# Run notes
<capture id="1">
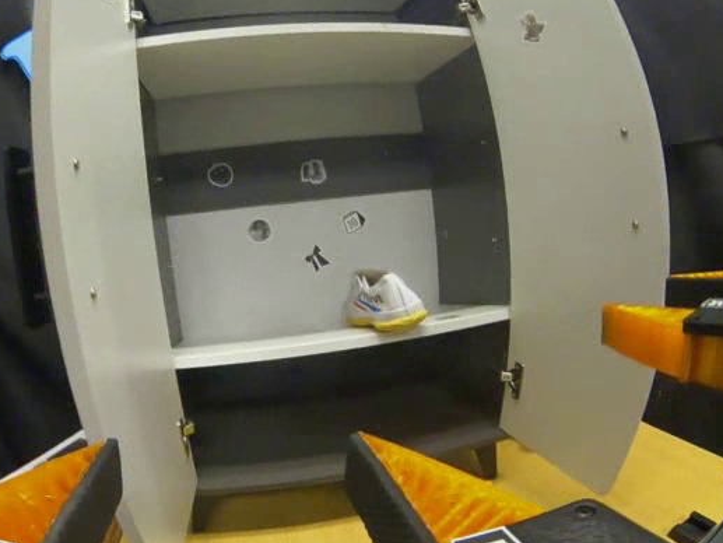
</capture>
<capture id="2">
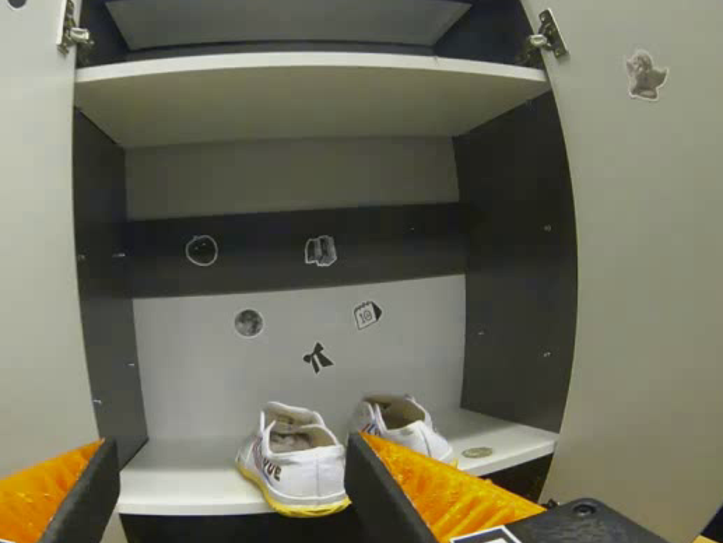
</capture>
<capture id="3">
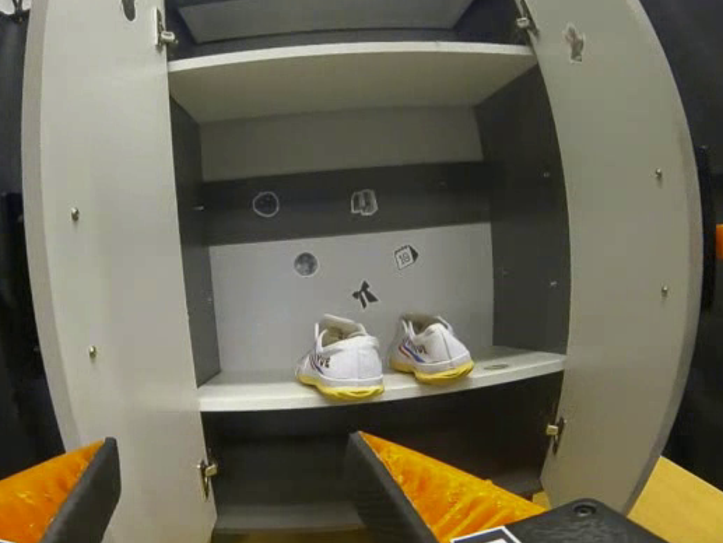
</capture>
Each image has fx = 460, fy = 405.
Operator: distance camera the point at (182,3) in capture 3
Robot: 47.5 cm
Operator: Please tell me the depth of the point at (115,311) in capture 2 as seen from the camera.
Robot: 44.4 cm
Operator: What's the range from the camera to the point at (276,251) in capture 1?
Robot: 73.7 cm
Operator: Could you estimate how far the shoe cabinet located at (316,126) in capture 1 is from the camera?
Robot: 73.2 cm
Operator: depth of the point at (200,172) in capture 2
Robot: 54.2 cm
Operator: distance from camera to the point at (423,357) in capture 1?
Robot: 82.6 cm
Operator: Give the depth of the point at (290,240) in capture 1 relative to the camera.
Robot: 74.2 cm
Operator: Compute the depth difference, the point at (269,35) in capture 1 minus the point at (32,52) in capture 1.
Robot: 28.8 cm
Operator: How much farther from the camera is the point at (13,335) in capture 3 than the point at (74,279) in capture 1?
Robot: 57.5 cm
